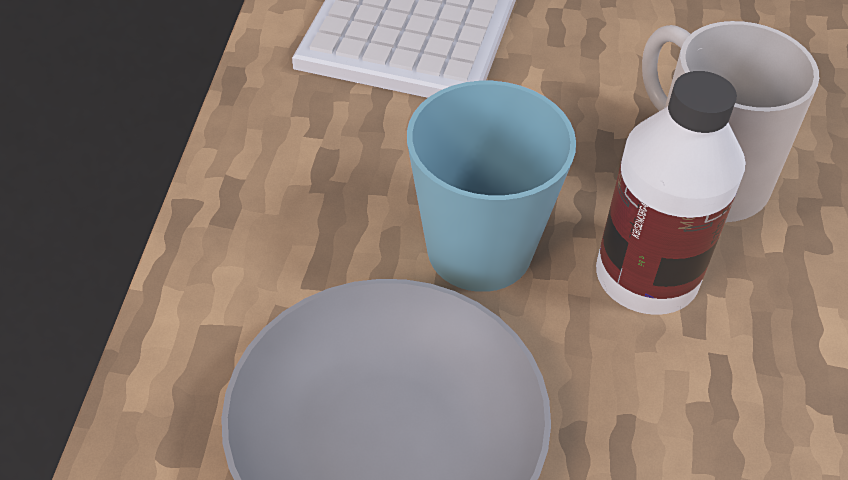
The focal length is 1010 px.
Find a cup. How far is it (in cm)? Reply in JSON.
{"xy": [487, 160], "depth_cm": 58.9}
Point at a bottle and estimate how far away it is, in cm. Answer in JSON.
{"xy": [672, 198], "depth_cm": 50.0}
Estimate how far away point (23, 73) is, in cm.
177.2
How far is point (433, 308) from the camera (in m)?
0.545
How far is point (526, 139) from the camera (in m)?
0.569
